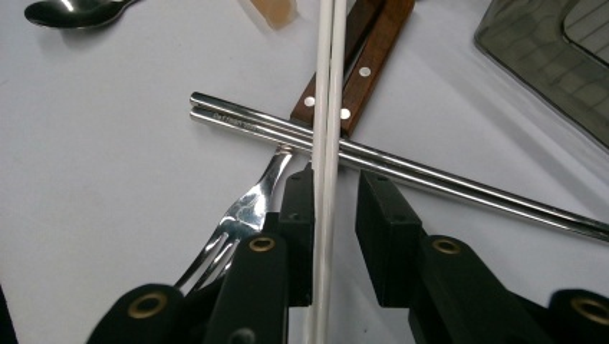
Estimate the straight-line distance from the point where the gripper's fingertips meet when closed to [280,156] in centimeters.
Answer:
4.8

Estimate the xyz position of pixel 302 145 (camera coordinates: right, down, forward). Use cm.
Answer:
(-0.1, -1.3, 14.9)

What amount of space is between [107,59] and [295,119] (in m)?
0.129

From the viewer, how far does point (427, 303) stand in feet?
0.200

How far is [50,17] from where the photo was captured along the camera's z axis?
0.184m

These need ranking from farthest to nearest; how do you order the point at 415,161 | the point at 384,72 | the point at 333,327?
the point at 384,72 → the point at 415,161 → the point at 333,327

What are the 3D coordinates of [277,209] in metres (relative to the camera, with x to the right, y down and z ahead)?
(-0.012, 0.017, 0.144)

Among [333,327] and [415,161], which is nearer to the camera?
[333,327]

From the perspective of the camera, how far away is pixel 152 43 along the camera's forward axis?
193 millimetres

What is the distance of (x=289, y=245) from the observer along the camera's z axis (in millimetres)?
68

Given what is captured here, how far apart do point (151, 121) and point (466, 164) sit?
0.165m

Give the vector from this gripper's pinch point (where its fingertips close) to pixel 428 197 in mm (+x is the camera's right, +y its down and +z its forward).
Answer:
(49, 5, 32)

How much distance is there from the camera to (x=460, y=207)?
0.142 metres

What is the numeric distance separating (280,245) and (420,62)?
15.2cm

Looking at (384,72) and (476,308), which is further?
(384,72)

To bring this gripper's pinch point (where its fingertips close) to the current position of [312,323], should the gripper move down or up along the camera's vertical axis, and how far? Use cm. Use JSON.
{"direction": "down", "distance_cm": 4.4}

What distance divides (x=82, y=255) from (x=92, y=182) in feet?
0.121

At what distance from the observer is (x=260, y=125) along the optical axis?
0.150m

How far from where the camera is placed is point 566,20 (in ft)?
0.432

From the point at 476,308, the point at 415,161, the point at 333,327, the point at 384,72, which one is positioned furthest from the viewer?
the point at 384,72

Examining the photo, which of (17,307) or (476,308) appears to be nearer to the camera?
(476,308)

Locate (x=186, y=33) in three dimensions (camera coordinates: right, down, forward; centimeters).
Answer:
(-7.4, -8.7, 19.4)

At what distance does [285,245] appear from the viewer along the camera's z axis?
6.4 cm

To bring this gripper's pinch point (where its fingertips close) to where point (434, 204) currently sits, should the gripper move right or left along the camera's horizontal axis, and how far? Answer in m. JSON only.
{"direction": "right", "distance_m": 0.051}

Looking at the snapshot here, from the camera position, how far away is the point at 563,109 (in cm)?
15.4

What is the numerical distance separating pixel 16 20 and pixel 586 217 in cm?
34.8

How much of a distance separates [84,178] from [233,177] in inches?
3.10
